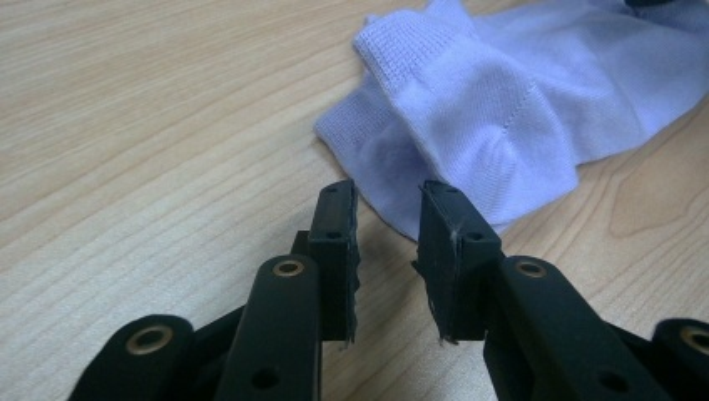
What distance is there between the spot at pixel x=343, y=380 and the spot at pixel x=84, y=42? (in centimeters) Roughly 16 cm
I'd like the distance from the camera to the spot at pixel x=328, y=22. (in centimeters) Roughly 16 cm
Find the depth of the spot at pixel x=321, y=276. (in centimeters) Roughly 7 cm
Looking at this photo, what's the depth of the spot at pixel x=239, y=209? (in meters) Roughly 0.12 m
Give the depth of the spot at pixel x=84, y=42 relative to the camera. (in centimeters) Roughly 14 cm
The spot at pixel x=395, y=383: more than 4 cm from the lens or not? Yes
